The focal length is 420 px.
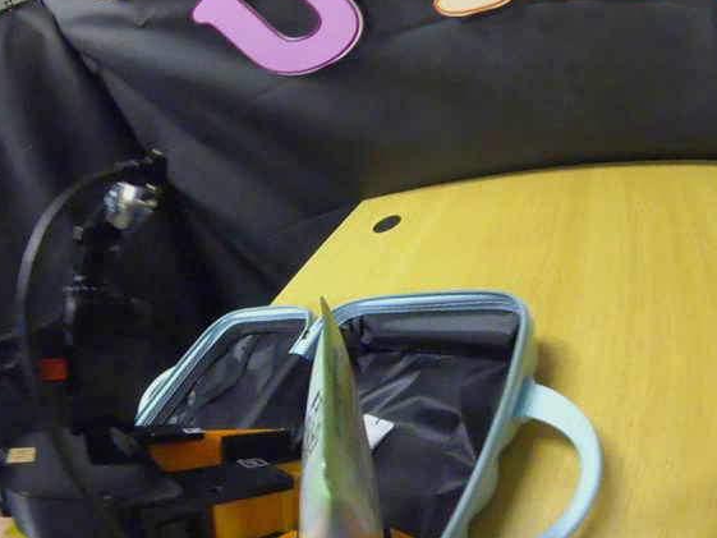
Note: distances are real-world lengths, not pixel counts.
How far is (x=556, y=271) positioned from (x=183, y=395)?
52.7 cm

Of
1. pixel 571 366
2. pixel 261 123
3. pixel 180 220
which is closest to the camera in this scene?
pixel 571 366

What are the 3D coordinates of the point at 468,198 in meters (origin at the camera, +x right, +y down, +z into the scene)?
(0.182, -0.139, 0.664)

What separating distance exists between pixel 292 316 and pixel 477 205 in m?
0.361

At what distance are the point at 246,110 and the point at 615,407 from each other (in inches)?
29.39

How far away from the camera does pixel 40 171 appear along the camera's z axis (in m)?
0.687

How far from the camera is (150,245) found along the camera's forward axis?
0.874m

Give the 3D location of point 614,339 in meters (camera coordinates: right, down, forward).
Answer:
(0.241, 0.061, 0.325)

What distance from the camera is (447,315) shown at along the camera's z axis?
38.1 cm

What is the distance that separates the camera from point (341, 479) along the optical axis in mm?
85

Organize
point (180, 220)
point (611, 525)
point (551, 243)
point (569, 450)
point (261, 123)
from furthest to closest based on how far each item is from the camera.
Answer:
point (180, 220) > point (261, 123) > point (551, 243) > point (569, 450) > point (611, 525)

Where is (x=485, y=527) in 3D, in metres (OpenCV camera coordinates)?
(0.101, 0.213, 0.238)

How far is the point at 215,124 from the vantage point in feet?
2.391

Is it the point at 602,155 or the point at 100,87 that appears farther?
the point at 100,87

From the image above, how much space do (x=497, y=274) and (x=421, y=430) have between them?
0.245 meters

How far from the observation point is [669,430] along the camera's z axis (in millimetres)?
227

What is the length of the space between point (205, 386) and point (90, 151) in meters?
0.669

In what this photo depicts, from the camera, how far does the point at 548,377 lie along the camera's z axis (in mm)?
330

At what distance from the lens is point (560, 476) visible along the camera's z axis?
0.246 metres

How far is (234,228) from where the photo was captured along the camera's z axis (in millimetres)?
922

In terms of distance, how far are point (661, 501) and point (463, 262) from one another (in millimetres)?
403

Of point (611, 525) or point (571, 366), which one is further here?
point (571, 366)

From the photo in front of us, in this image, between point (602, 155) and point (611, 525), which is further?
point (602, 155)
